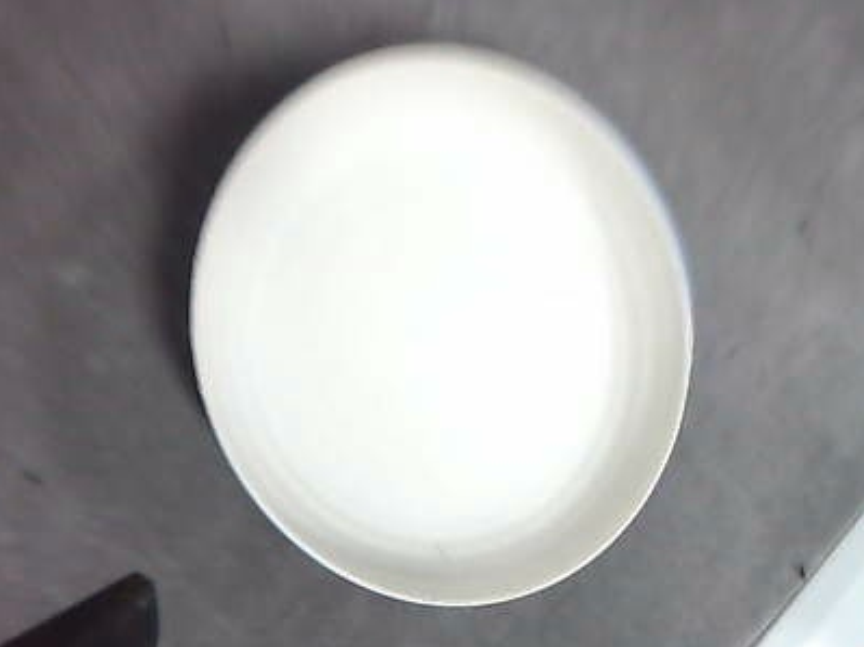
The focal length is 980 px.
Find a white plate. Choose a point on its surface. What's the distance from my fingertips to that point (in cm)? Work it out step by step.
Where the fingertips would meet: at (533, 596), depth ~ 12.3 cm
White plate: at (447, 327), depth ~ 38.8 cm
Ahead = object depth - fingertip depth = 38.8 - 12.3 = 26.5 cm
Right of the fingertips ~ -3.2 cm
Down from the fingertips ~ -4.2 cm
Total distance = sqrt(ahead**2 + right**2 + down**2) = sqrt(26.5**2 + (-3.2)**2 + (-4.2)**2) = 27.0 cm
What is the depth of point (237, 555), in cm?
36.0
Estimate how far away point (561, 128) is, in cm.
39.9
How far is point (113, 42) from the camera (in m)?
0.35
